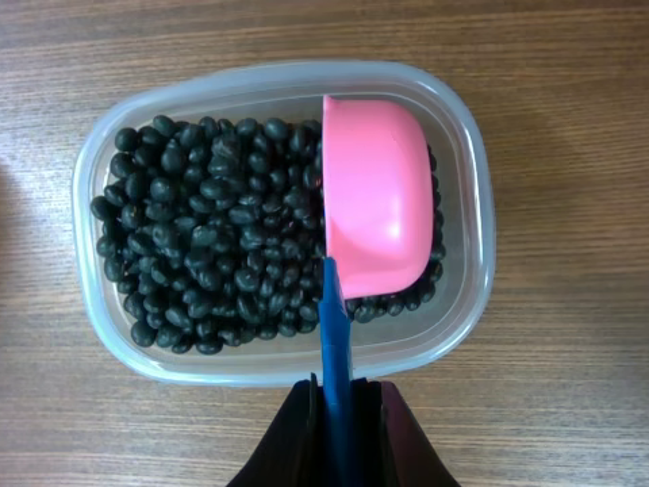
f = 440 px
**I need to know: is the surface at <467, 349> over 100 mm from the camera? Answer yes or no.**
Yes

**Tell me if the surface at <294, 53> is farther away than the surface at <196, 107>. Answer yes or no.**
Yes

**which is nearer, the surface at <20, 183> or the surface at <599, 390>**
Going with the surface at <599, 390>.

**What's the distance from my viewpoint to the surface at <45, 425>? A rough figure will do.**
266 mm.

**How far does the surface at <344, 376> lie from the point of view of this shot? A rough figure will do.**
Somewhere near 81 mm.

